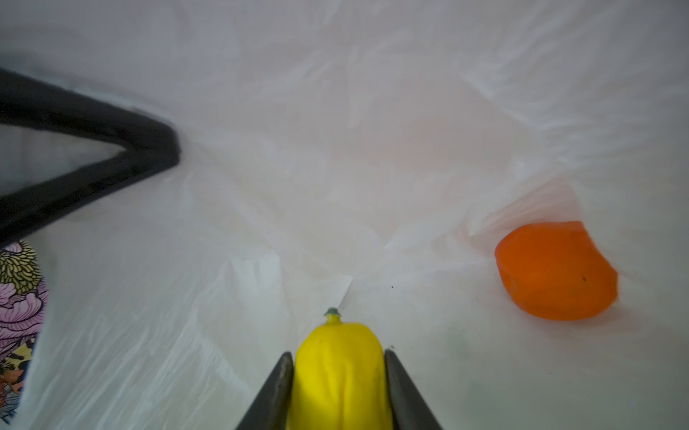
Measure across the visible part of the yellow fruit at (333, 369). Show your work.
True size: about 3.1 cm
Endpoints: (294, 369), (385, 369)
Size in pixels = 385 - 294 = 91 px
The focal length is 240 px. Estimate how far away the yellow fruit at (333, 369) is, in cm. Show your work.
Distance = focal length * true size / size in pixels = 240 * 3.1 / 91 = 8.2 cm
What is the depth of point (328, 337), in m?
0.085
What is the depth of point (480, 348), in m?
0.224
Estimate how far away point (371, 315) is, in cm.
31.6
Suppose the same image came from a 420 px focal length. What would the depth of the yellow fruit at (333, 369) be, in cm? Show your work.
Distance = focal length * true size / size in pixels = 420 * 3.1 / 91 = 14.3 cm
